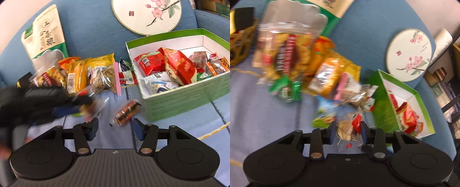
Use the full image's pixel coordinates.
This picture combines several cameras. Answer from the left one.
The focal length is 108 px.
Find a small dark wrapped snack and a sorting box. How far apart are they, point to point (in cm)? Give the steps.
Small dark wrapped snack: at (125, 113), depth ≈ 18.3 cm
Sorting box: at (179, 100), depth ≈ 13.0 cm
Difference across the image ≈ 7.7 cm
Depth difference = 18.3 − 13.0 = 5.3 cm
Total distance = √(difference across the image² + depth difference²) = √(7.7² + 5.3²) = 9.3 cm
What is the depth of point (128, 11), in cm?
22.6
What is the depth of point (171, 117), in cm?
16.1
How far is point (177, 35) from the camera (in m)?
0.241
